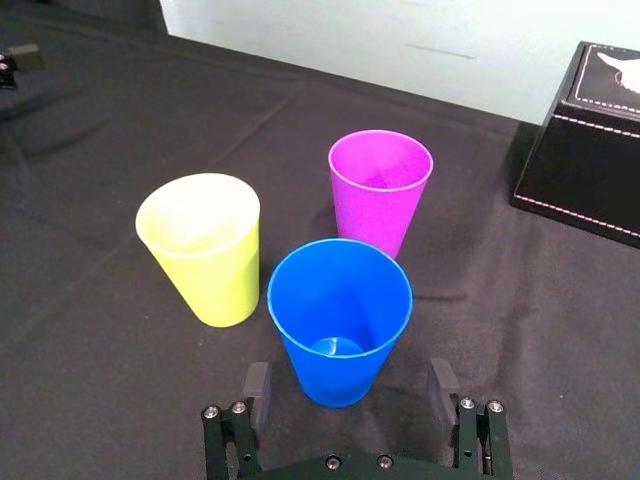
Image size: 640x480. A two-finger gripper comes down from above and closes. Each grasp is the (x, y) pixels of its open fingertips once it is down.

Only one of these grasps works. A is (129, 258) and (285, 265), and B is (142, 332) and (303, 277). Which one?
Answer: A

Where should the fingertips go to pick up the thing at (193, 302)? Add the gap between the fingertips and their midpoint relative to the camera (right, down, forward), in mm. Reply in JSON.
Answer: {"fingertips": [[134, 271], [280, 229]], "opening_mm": 85, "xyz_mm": [-65, 2, 228]}

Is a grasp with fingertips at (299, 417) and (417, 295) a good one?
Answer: Yes

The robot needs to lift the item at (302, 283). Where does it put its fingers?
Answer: [[251, 319], [425, 331]]

